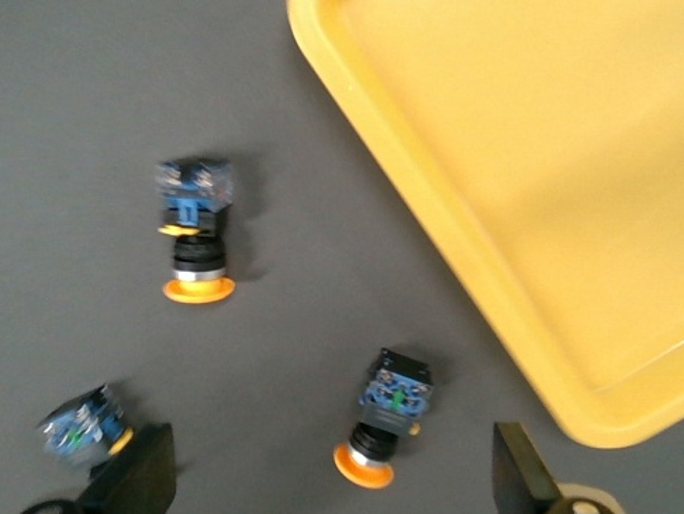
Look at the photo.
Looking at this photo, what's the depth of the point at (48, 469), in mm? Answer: Roughly 379 mm.
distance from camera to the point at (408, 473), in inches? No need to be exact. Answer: The depth is 15 in.
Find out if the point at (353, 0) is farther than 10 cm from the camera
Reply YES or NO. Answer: YES
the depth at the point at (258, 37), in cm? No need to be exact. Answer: The point at (258, 37) sits about 29 cm away.
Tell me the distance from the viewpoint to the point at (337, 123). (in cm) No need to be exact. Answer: The camera is 31 cm from the point at (337, 123).
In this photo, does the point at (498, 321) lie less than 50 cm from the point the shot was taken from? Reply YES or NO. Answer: YES
